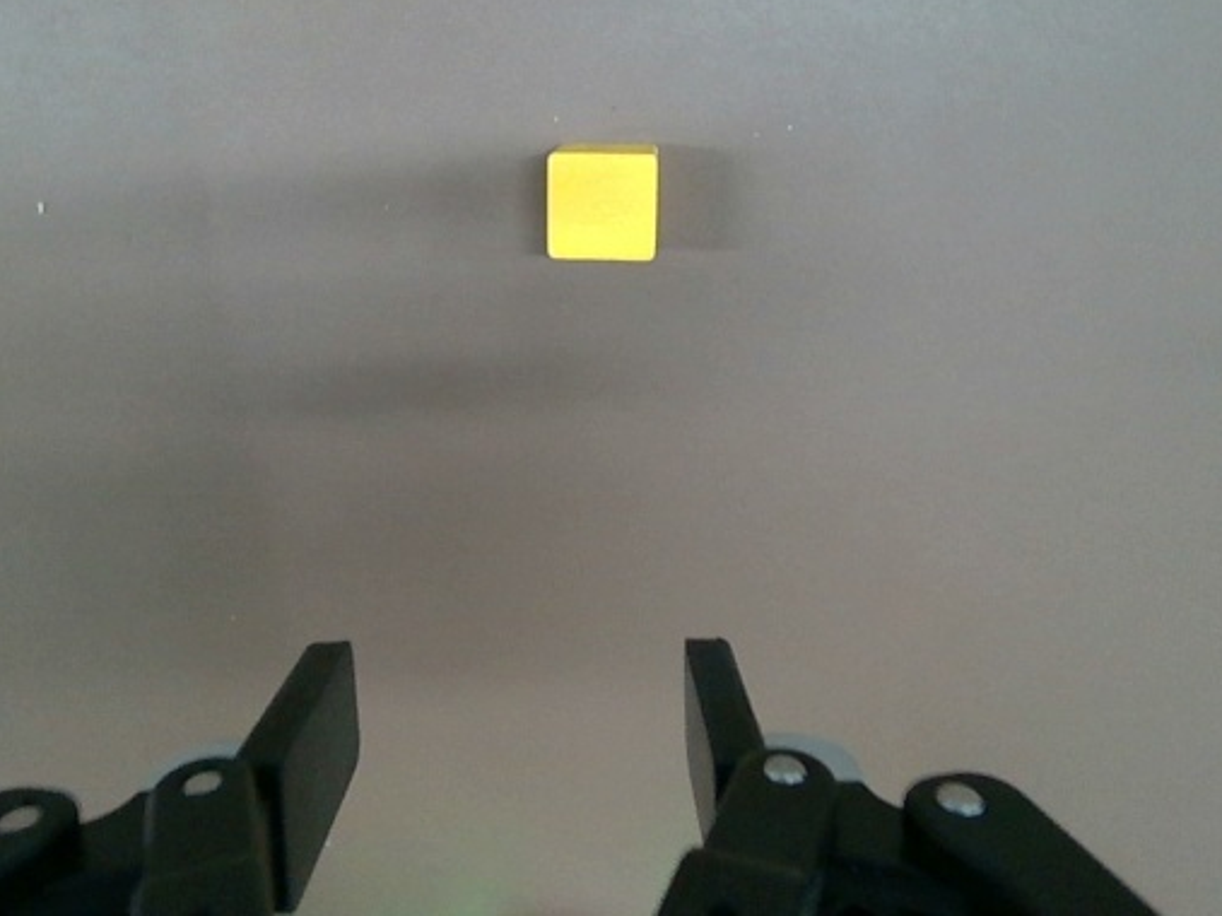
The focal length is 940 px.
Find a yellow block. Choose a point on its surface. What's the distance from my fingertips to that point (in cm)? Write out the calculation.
Where the fingertips would meet: pixel (518, 680), depth ≈ 16.4 cm
Yellow block: pixel (603, 186), depth ≈ 42.8 cm
Ahead = object depth - fingertip depth = 42.8 - 16.4 = 26.4 cm
Right of the fingertips ≈ 2.2 cm
Down from the fingertips ≈ -13.0 cm
Distance = √(ahead² + right² + down²) = √(26.4² + 2.2² + (-13.0)²) = 29.5 cm
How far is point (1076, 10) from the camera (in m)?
0.422
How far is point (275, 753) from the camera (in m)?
0.120
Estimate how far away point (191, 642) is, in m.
0.582
